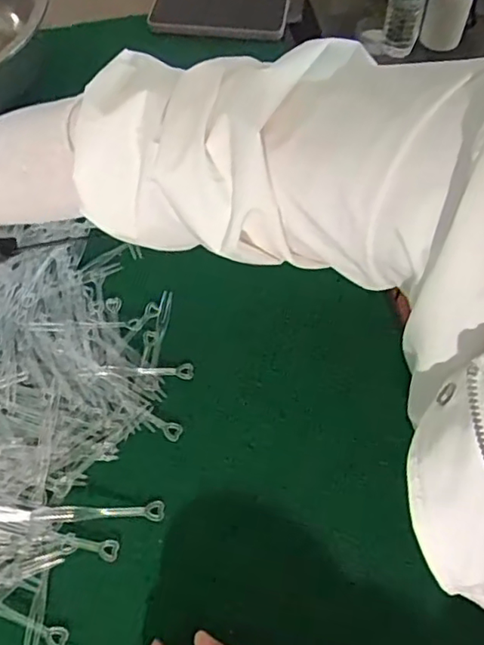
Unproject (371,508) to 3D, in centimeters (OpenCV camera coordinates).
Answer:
(8.3, 11.8, 39.4)

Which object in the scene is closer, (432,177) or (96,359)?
(432,177)

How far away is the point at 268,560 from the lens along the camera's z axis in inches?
15.70

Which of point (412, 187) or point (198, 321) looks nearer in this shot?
point (412, 187)

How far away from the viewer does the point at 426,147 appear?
23.6 centimetres

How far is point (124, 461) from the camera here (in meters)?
0.425

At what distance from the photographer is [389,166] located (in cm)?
24.5

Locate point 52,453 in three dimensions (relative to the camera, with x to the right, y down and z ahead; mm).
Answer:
(-134, 92, 422)

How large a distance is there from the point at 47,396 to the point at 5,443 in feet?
0.142

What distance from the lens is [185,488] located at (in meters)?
0.417

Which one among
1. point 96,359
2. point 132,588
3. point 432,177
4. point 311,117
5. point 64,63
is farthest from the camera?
point 64,63

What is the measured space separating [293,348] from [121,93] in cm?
21.6

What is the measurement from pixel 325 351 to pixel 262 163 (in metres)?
0.184

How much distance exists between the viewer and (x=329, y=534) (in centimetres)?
39.7

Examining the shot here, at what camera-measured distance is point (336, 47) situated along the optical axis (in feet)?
1.034

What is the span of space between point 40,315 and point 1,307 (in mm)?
33

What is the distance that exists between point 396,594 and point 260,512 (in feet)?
0.311

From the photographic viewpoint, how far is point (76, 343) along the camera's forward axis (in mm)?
457

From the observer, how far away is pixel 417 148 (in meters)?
0.237

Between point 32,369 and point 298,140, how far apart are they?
0.289 meters

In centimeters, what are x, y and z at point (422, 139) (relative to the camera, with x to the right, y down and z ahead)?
(7.4, -7.5, 23.6)

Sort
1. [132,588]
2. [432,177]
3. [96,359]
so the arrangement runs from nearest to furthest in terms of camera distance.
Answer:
1. [432,177]
2. [132,588]
3. [96,359]

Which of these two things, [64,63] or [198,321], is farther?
[64,63]
